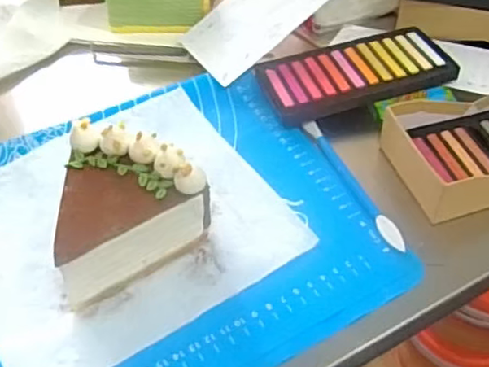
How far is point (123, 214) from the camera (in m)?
0.350
